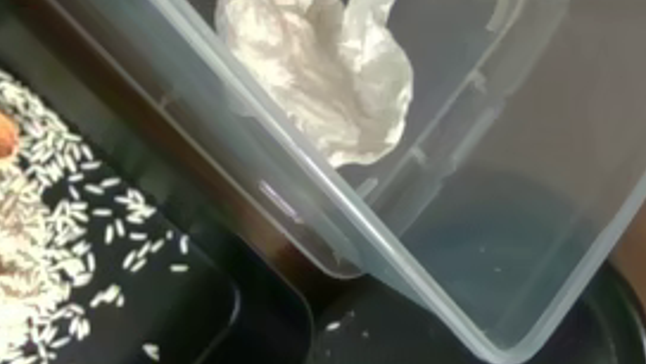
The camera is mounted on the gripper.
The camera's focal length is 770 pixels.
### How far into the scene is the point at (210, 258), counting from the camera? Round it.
around 0.30 metres

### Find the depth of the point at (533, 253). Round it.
around 0.28 metres

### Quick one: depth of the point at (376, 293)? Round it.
around 0.35 metres

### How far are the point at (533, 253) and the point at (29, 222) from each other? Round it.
around 0.17 metres

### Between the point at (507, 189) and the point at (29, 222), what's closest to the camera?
the point at (29, 222)

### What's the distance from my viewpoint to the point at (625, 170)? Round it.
around 0.28 metres

